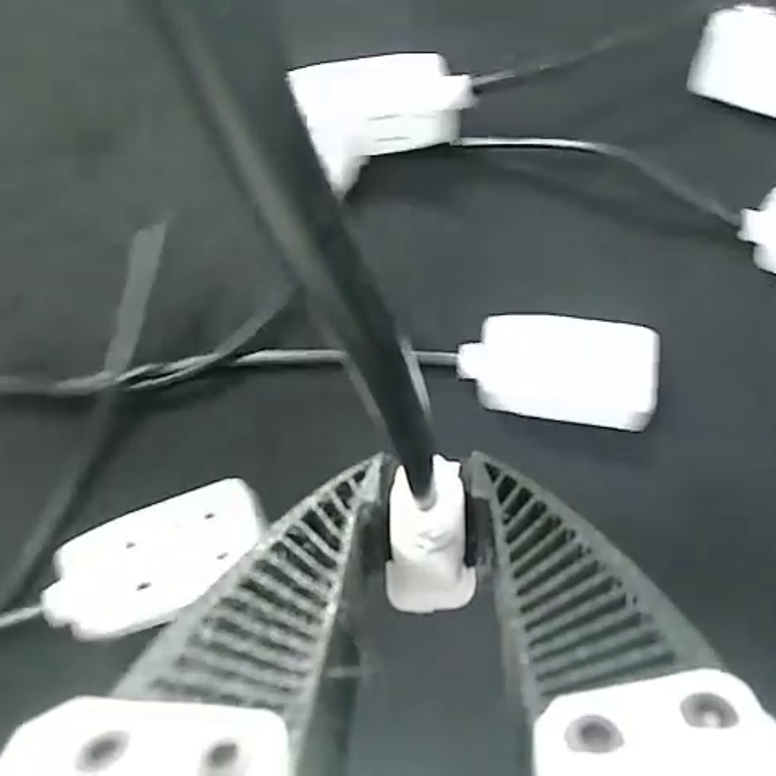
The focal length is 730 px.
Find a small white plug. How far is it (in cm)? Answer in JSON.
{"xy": [424, 558], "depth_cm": 12.2}
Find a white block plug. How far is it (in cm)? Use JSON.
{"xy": [560, 371], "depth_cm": 22.6}
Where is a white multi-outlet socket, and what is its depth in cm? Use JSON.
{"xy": [151, 558], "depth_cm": 20.0}
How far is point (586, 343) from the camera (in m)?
0.23
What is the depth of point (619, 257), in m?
0.27
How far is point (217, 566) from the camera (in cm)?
20.0
